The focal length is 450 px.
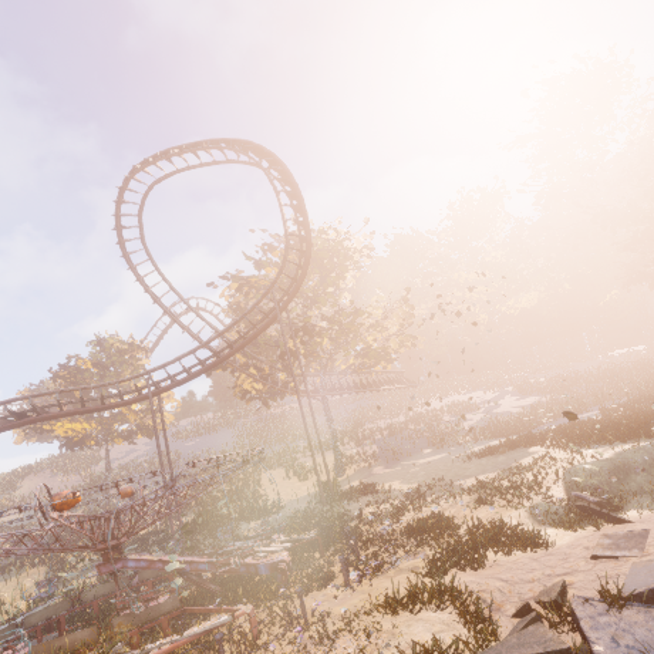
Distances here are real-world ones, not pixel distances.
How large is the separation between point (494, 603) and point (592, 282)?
6299cm

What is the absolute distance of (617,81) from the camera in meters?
57.0

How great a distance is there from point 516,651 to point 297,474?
34.5 meters

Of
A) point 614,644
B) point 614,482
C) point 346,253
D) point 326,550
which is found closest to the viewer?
point 614,644

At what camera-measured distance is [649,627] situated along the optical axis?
20.1 ft

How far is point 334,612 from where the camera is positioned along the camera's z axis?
999 cm

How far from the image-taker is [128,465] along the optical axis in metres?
60.5

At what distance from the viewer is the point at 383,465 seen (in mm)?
34968

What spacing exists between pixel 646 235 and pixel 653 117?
49.0 ft

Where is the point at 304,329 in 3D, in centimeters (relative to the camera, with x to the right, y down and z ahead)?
(-142, 18, 3203)

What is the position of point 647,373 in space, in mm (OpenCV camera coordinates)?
(31886, 4615, 42871)

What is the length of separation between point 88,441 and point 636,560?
41.5m

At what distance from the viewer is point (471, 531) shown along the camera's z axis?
12768mm

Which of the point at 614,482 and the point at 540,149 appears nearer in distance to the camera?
the point at 614,482

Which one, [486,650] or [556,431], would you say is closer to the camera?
[486,650]

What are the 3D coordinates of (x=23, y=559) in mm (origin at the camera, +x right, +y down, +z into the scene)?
(-20342, 15745, 32081)

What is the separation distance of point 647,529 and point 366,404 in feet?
221

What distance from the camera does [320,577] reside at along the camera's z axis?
39.2 ft

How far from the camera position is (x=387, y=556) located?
12695mm

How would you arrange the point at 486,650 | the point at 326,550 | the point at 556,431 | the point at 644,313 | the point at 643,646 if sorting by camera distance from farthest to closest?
the point at 644,313, the point at 556,431, the point at 326,550, the point at 486,650, the point at 643,646

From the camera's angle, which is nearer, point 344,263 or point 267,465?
point 344,263

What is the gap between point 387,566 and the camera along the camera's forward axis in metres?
11.9

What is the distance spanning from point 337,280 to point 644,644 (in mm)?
29679
